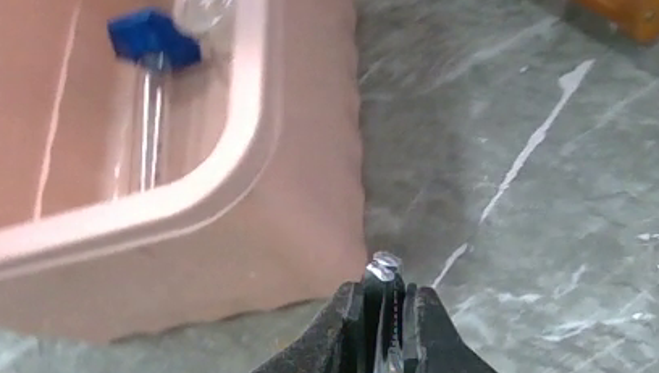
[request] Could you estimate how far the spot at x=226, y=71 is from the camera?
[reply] 44.3 cm.
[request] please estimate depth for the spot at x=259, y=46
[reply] 22.5 cm.
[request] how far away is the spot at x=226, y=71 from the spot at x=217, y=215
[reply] 24.6 cm.
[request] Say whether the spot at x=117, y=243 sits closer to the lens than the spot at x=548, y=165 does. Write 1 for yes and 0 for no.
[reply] 1
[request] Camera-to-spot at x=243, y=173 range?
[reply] 20.7 cm.
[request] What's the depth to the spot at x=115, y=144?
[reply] 45.1 cm.
